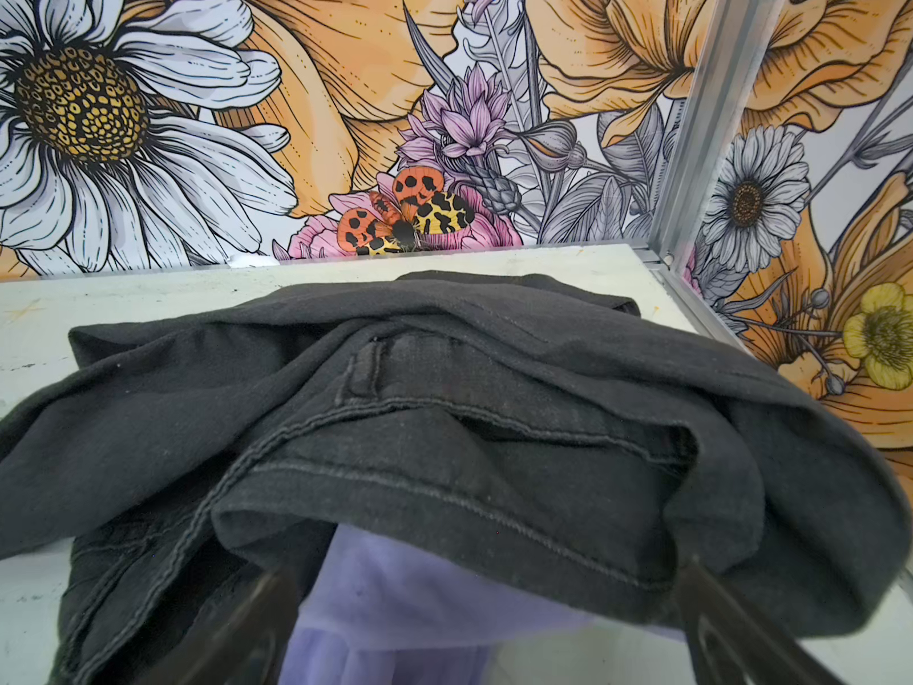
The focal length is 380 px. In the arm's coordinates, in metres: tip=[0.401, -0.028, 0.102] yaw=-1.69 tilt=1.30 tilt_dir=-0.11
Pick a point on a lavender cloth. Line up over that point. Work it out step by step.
Lavender cloth: at (403, 619)
Going straight down, the gripper lands at: (483, 640)
Offset right in the image ≈ -0.027 m
Offset up in the image ≈ 0.005 m
Image right, in the arm's axes = (cos(yaw), sin(yaw)) = (cos(-1.69), sin(-1.69)) = (-0.119, -0.993)
Image up, in the arm's axes = (-sin(yaw), cos(yaw)) = (0.993, -0.119)
Move = offset right × image right + offset up × image up = -0.027 × (-0.119, -0.993) + 0.005 × (0.993, -0.119) = (0.008, 0.026) m
Goal = tip + move = (0.401, -0.028) + (0.008, 0.026) = (0.409, -0.002) m
Length of the move = √(0.008² + 0.026²) = 0.027 m
Lined up before moving (within 0.02 m)? 0.027 ≥ 0.02, so no
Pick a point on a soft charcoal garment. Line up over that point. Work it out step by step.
Soft charcoal garment: at (571, 446)
Going straight down, the gripper lands at: (483, 640)
Offset right in the image ≈ 0.032 m
Offset up in the image ≈ 0.048 m
Image right, in the arm's axes = (cos(yaw), sin(yaw)) = (cos(-1.69), sin(-1.69)) = (-0.119, -0.993)
Image up, in the arm's axes = (-sin(yaw), cos(yaw)) = (0.993, -0.119)
Move = offset right × image right + offset up × image up = 0.032 × (-0.119, -0.993) + 0.048 × (0.993, -0.119) = (0.044, -0.037) m
Goal = tip + move = (0.401, -0.028) + (0.044, -0.037) = (0.445, -0.065) m
Length of the move = √(0.044² + (-0.037)²) = 0.057 m
Lined up before moving (within 0.02 m)? 0.057 ≥ 0.02, so no
